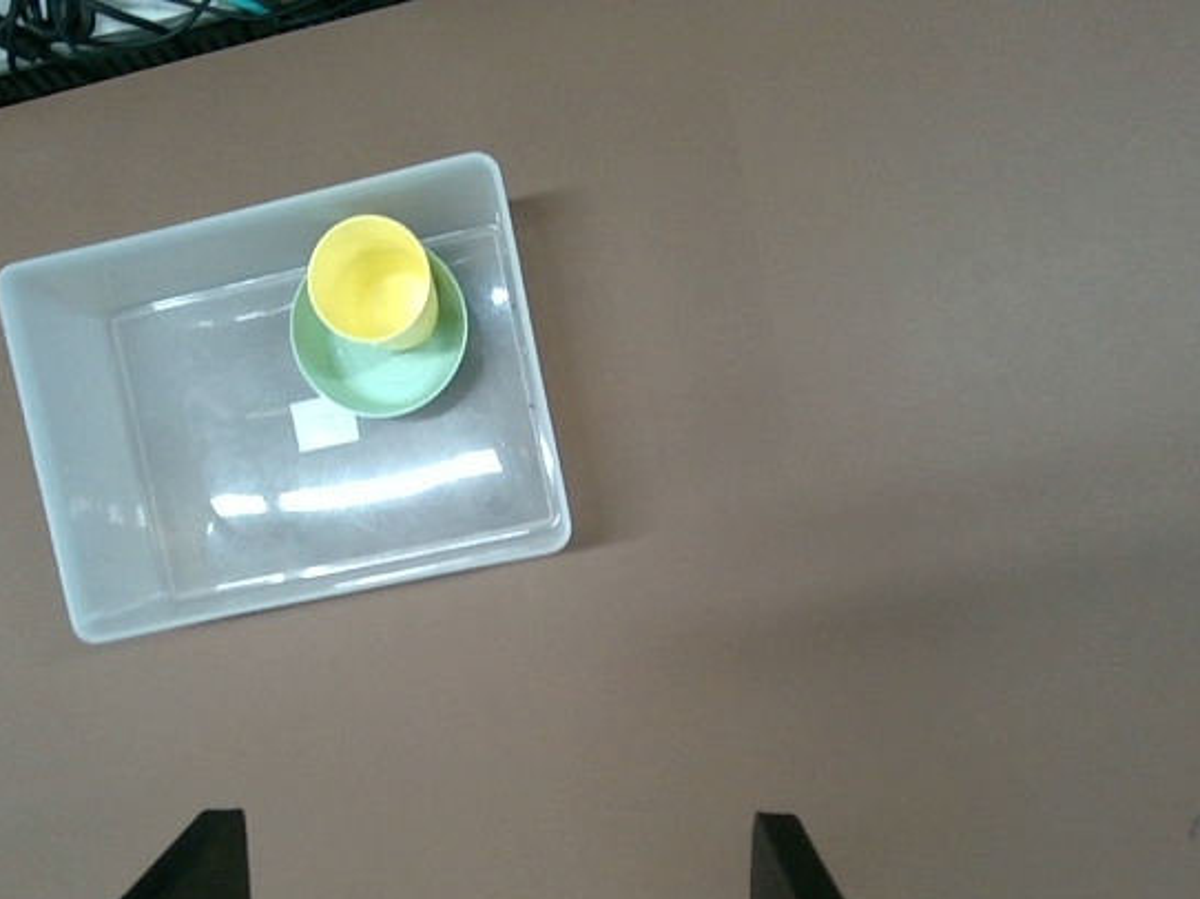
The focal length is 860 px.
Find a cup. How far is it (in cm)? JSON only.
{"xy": [373, 293], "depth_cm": 52.3}
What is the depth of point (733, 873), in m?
0.615
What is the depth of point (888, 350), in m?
0.587
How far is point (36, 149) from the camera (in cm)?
61.8
